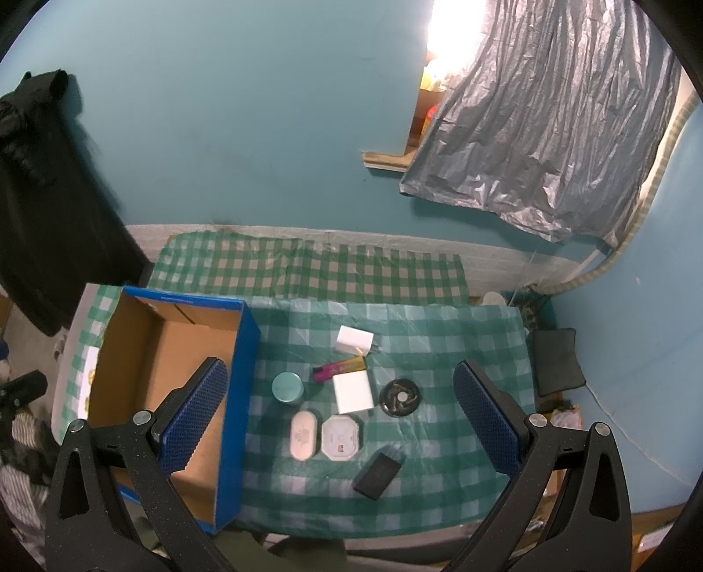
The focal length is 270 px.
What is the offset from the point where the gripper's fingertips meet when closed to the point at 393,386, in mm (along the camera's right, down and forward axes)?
(76, 114, 245)

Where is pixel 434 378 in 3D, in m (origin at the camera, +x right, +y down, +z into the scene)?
(0.154, 0.153, 0.405)

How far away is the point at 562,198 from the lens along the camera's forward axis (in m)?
0.519

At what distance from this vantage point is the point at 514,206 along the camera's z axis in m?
0.647

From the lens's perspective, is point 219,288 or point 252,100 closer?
point 252,100

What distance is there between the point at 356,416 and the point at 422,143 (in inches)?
22.37

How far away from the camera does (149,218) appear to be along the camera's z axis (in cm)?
88.2

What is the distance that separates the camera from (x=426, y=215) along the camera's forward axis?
0.828 m

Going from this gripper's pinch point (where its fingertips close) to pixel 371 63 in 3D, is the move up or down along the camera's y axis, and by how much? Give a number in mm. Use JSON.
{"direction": "up", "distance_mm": 508}

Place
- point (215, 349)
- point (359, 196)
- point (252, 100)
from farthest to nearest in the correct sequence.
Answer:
point (359, 196) > point (252, 100) > point (215, 349)

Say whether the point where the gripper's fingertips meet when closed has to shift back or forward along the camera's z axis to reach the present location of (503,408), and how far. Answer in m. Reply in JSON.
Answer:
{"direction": "back", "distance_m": 0.056}

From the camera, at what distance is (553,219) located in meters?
0.574

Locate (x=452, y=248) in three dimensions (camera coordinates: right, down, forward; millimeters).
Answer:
(415, -135, 943)

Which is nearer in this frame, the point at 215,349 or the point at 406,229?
the point at 215,349

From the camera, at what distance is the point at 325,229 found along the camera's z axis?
92.3 centimetres

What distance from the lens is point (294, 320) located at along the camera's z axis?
0.447 m

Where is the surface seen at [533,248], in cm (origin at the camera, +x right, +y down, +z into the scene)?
(78.8, -14.9, 90.0)

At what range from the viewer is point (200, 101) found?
500 mm

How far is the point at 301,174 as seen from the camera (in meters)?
0.725

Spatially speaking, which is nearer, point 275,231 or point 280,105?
point 280,105

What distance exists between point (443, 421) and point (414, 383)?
0.086m

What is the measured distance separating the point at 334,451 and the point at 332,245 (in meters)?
0.712

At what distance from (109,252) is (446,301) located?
4.384 ft

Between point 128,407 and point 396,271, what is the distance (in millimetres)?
853

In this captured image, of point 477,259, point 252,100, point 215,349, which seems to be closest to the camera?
point 215,349

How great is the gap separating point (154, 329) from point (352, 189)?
0.630 meters

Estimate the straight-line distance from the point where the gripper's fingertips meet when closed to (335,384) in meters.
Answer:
0.264
